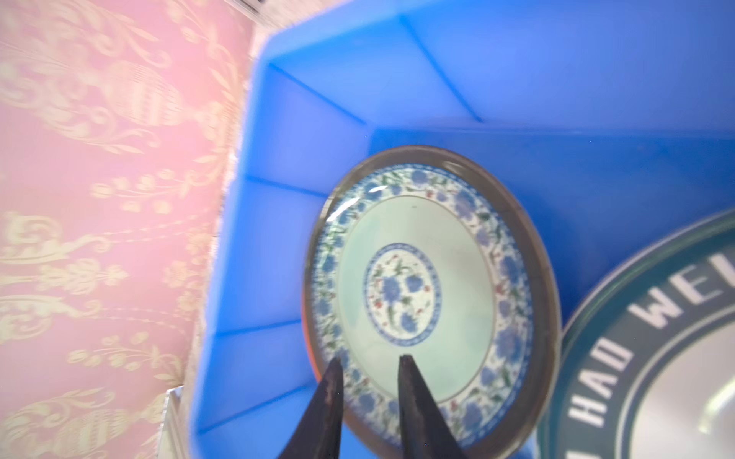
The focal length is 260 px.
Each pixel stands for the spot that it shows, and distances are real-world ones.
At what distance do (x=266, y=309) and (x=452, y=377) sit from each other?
126 millimetres

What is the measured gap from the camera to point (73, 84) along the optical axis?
34.3cm

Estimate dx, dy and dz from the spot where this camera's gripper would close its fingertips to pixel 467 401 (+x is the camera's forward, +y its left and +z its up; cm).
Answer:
(2.2, -4.5, -2.5)

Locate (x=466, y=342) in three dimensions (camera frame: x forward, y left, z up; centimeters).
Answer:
(12.2, -4.6, -5.3)

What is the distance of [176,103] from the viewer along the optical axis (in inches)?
16.64

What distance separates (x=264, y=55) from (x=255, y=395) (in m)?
0.212

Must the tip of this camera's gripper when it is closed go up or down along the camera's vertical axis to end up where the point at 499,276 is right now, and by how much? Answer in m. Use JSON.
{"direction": "up", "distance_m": 0.029}

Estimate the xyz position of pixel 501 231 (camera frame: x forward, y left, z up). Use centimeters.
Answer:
(11.2, -5.7, -0.3)

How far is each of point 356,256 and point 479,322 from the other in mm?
84

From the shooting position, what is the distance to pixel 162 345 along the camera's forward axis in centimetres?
50.6

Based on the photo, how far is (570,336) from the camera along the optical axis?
0.317ft

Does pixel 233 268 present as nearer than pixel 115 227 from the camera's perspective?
Yes

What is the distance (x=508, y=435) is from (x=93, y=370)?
25.44 inches

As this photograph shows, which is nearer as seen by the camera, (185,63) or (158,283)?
(185,63)

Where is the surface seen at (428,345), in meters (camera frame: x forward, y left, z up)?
(0.134, -0.031, -0.059)

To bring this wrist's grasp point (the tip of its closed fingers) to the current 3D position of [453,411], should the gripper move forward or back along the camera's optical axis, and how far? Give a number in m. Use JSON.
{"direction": "forward", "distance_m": 0.026}

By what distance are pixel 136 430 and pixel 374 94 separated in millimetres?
748

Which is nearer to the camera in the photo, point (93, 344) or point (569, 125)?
point (569, 125)

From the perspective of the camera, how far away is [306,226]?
18.7cm

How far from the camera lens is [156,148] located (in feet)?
1.380

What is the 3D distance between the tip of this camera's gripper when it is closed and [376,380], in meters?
0.069

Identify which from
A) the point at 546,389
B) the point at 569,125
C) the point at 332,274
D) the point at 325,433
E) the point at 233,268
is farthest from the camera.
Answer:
the point at 332,274

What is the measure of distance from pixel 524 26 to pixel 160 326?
2.152ft

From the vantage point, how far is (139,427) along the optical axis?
1.697ft

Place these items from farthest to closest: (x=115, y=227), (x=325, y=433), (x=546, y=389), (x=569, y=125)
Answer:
(x=115, y=227)
(x=569, y=125)
(x=546, y=389)
(x=325, y=433)

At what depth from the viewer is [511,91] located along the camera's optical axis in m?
0.106

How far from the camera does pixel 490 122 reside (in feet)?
0.457
